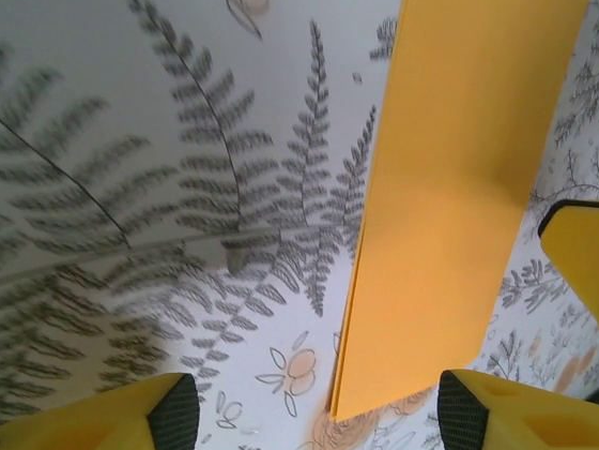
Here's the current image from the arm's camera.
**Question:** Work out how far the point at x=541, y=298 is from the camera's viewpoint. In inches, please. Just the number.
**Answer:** 9.2

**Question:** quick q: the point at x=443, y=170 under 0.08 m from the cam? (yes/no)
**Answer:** No

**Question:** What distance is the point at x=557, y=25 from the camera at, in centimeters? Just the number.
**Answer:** 15.2

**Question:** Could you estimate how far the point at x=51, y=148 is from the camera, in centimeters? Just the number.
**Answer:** 7.2

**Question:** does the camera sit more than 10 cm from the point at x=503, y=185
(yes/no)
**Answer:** Yes

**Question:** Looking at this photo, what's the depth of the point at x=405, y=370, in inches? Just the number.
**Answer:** 6.6

